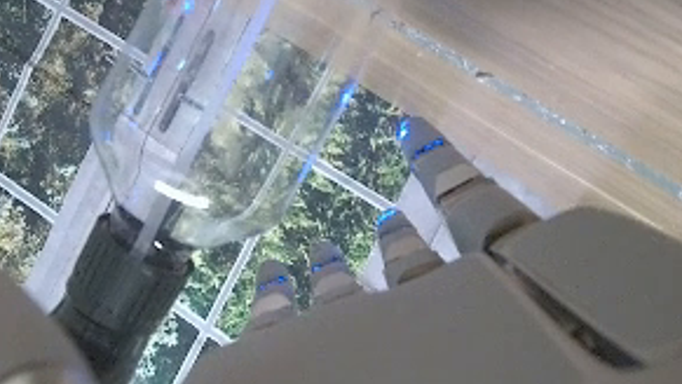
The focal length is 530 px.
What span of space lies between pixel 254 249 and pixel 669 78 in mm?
447

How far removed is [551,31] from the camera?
186mm

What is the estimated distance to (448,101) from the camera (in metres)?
0.39

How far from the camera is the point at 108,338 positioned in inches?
6.17

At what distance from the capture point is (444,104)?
15.89 inches

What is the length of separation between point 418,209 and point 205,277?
0.777ft

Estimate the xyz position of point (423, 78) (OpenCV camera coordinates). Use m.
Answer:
(0.056, -0.073, 0.363)

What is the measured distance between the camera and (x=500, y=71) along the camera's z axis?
254 millimetres

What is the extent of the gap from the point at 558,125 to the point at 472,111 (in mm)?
96

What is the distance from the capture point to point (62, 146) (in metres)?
0.60

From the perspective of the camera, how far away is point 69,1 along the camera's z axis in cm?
60.4

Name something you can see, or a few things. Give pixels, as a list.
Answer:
- clear bottle [249,29]

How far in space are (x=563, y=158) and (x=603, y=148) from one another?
67mm

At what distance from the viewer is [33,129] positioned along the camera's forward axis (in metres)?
0.60

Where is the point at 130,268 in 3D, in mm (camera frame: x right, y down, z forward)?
(-62, 20, 153)
